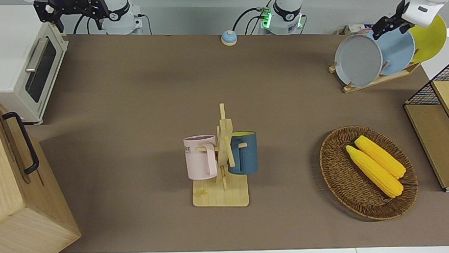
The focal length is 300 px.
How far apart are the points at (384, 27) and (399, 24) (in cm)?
4.6
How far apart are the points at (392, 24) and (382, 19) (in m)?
0.039
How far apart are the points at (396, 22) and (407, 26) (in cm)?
9.4
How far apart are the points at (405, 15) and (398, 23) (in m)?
0.121
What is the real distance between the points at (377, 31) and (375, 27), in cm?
1.2
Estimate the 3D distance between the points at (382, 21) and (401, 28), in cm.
13.8
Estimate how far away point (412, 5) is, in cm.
75.5
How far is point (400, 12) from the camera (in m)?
0.827
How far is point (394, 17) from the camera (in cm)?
85.3
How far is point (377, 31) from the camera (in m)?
0.886
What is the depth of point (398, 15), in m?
0.838
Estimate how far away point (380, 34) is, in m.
0.907
